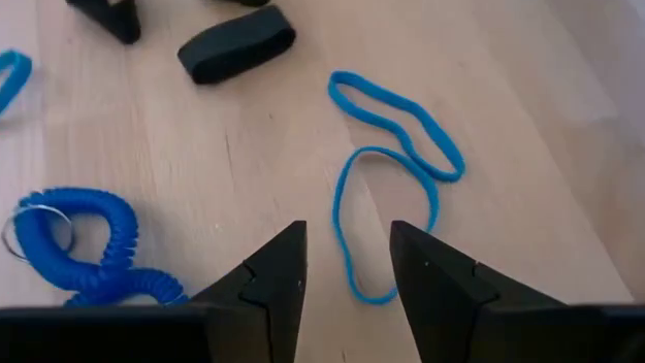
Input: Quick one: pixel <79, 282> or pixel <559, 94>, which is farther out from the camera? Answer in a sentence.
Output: Pixel <559, 94> lies farther out.
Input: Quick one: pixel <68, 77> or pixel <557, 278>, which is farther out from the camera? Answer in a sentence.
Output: Pixel <68, 77> lies farther out.
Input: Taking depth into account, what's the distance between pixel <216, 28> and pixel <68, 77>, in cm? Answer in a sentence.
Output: It's about 8 centimetres.
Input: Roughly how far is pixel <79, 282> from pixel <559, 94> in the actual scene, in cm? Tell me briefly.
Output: Approximately 24 centimetres.
